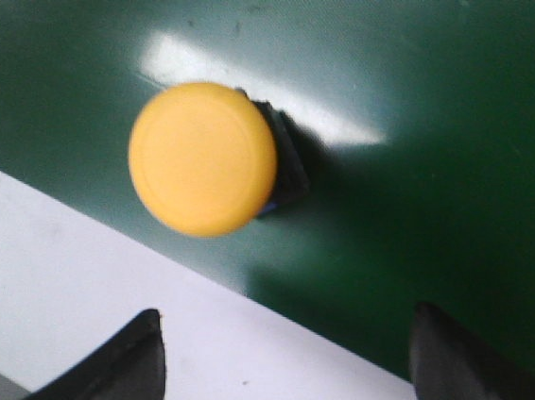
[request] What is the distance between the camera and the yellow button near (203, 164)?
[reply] The yellow button near (203, 164) lies at roughly 4.7 inches from the camera.
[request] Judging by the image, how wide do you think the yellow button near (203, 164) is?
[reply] The breadth of the yellow button near (203, 164) is about 1.5 inches.
